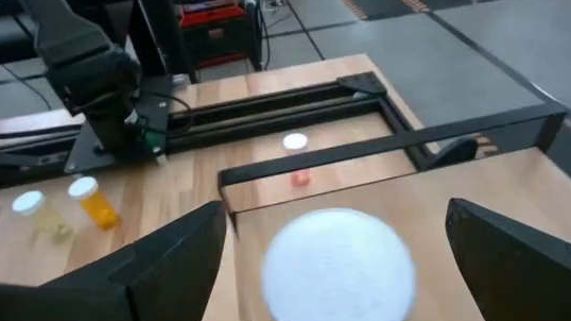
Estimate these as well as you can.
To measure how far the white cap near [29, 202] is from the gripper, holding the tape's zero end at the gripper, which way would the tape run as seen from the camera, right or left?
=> left
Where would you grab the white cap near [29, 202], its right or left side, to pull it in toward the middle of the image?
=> right
